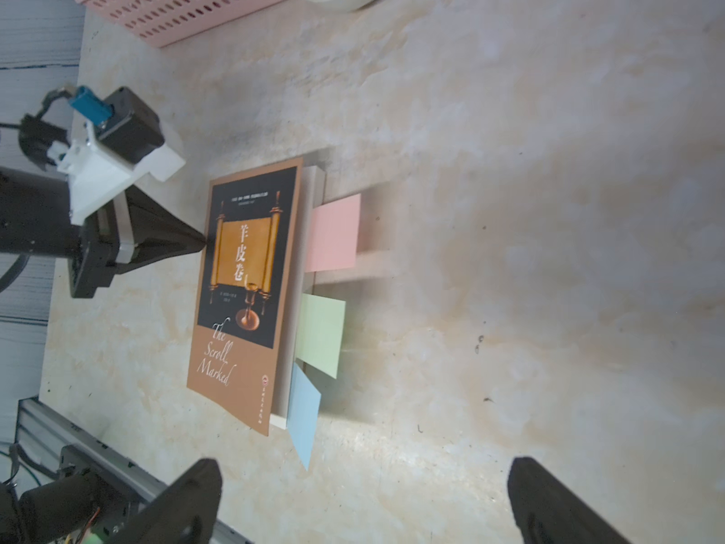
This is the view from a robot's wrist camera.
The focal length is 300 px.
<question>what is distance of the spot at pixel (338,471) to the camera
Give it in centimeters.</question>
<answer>23.6</answer>
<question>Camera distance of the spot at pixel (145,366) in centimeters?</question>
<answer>37.6</answer>
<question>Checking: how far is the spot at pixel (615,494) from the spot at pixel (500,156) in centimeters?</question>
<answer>19.0</answer>
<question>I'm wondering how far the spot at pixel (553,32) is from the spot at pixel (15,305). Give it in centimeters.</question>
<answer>82.1</answer>
